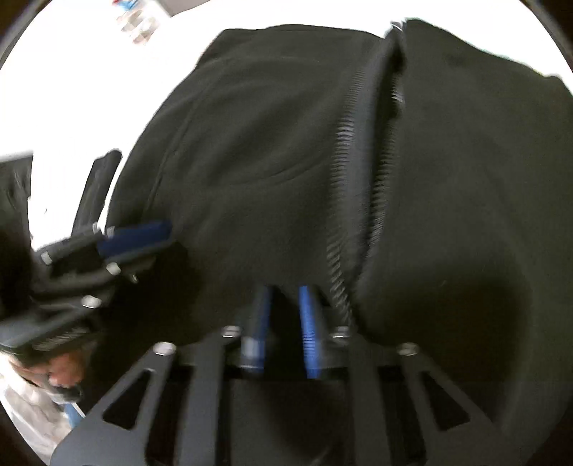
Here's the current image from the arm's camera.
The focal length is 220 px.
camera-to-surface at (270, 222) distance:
13.6 centimetres
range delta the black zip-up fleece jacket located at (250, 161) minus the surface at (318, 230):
2.3 centimetres
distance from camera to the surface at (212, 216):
15.2 centimetres
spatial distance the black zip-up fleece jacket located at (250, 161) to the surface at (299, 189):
4.5 centimetres
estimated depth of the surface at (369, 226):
11.3 centimetres
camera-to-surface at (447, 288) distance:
9.3 centimetres
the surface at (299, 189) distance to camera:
13.5 centimetres
